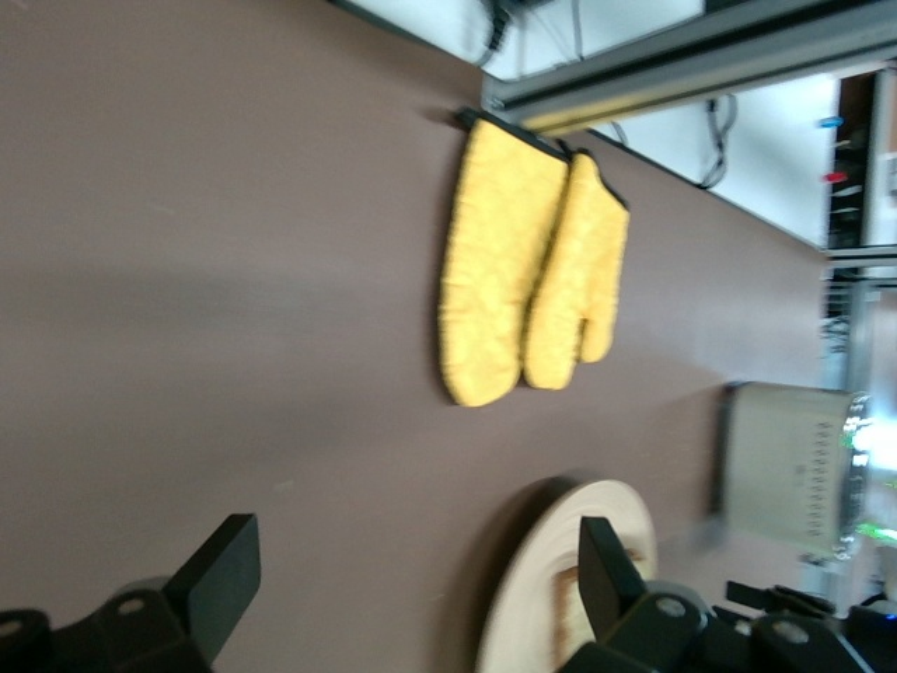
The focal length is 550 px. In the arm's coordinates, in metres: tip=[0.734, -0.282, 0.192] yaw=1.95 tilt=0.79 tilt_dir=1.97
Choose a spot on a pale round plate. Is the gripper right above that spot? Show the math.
Pale round plate: pixel (519, 634)
Spot straight below the gripper: (188, 441)
Offset right in the picture ≈ 0.284 m
Offset up in the picture ≈ -0.241 m
Picture right, in the arm's axes = (cos(yaw), sin(yaw)) = (cos(1.95), sin(1.95)) = (-0.370, 0.929)
Picture up, in the arm's axes = (-sin(yaw), cos(yaw)) = (-0.929, -0.370)
Move = offset right · picture right + offset up · picture up = 0.284 · (-0.370, 0.929) + (-0.241) · (-0.929, -0.370) = (0.119, 0.353) m
Target = tip + move = (0.734, -0.282) + (0.119, 0.353) = (0.853, 0.071) m
Distance to move = √(0.119² + 0.353²) = 0.373 m
Lined up (within 0.02 m)? 0.373 ≥ 0.02, so no
